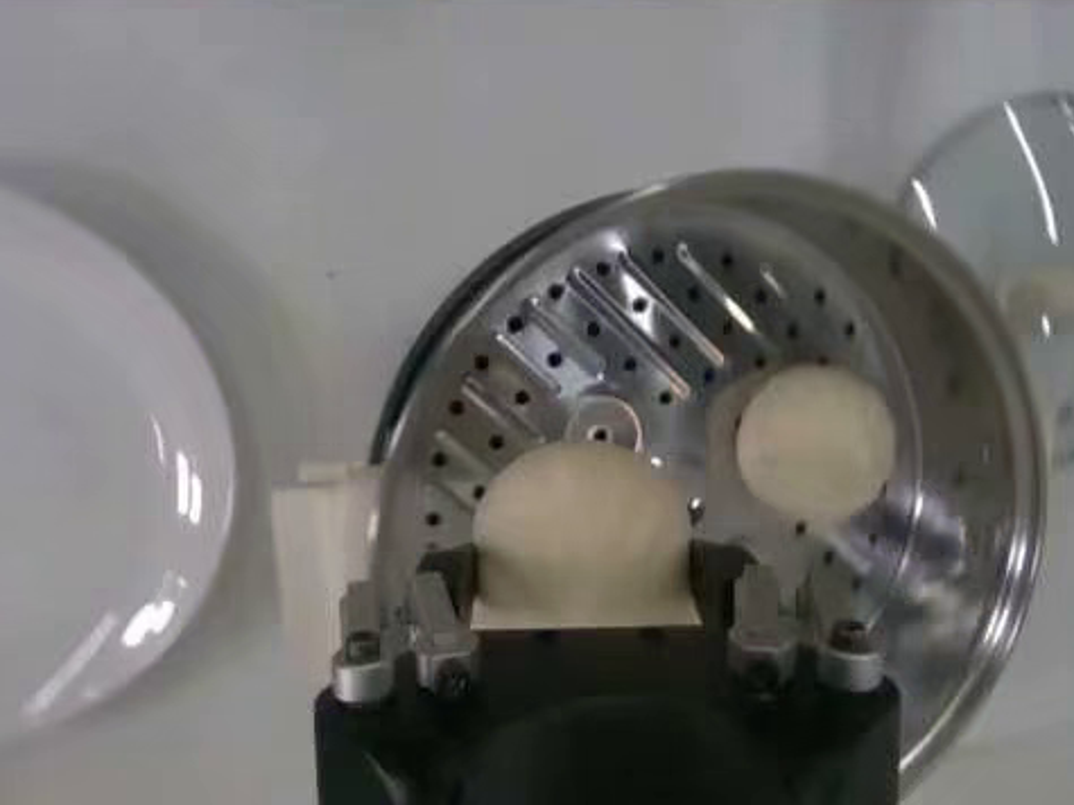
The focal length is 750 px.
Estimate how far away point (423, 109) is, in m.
0.45
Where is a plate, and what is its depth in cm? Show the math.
Position in the image: (35, 444)
Edges: (36, 204), (36, 729)
Size in the image = 729 − 204 = 525 px
Real size ≈ 30.4 cm
Depth = focal length × real size ÷ size in the image = 750 × 30.4 ÷ 525 = 43.4 cm
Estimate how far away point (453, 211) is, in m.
0.46
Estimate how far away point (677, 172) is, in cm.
49.4
